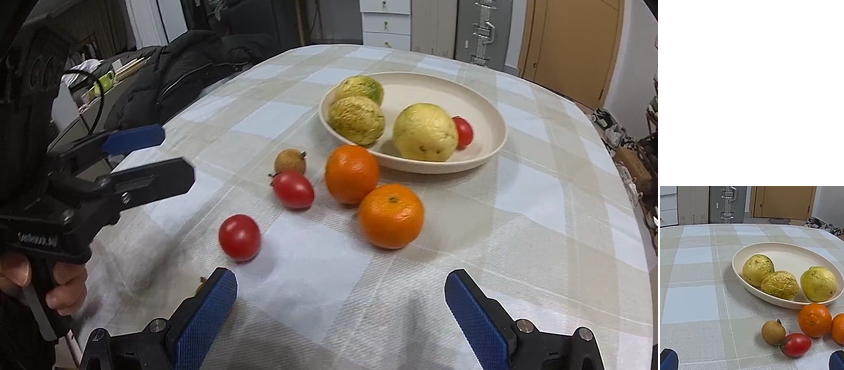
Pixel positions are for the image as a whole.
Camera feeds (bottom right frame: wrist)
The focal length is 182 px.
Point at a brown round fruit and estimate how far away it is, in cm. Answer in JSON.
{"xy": [773, 331], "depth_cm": 23.2}
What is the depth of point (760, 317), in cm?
28.7
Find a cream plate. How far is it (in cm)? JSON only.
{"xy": [787, 254], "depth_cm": 45.2}
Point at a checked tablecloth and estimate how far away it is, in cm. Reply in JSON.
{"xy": [663, 295], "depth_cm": 30.2}
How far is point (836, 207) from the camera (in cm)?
229.2
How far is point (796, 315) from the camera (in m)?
0.299
